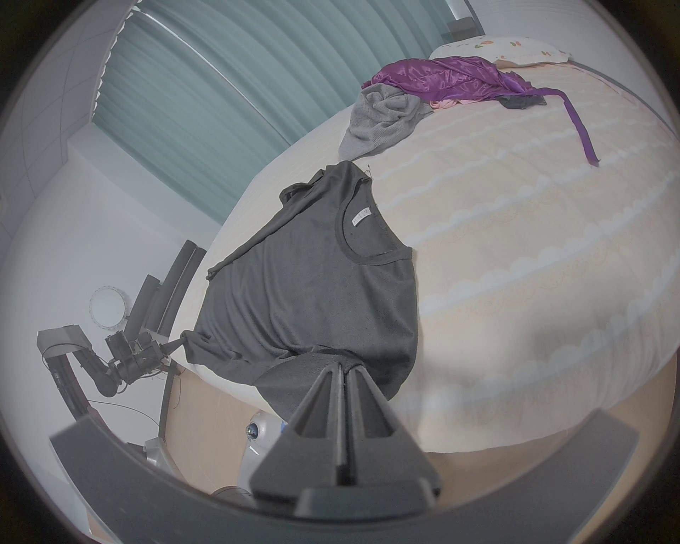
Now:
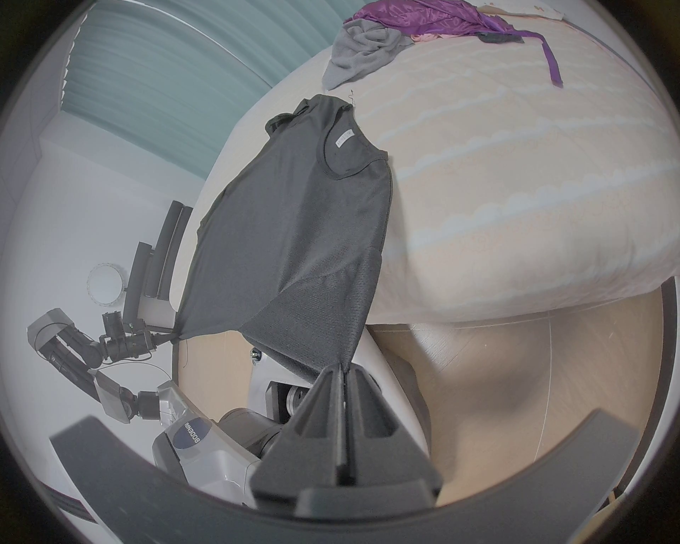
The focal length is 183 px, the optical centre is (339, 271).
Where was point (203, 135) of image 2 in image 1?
[223, 182]
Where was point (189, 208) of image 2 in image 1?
[202, 251]
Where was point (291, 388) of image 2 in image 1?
hidden
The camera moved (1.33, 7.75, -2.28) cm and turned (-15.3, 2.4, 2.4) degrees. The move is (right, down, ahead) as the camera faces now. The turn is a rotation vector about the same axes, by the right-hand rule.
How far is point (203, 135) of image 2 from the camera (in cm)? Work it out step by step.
Match in image 1: (223, 182)
Lens distortion: too large to triangulate
Depth: about 142.4 cm
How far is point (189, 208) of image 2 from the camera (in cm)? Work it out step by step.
Match in image 1: (202, 251)
Lens distortion: too large to triangulate
Depth: about 185.5 cm
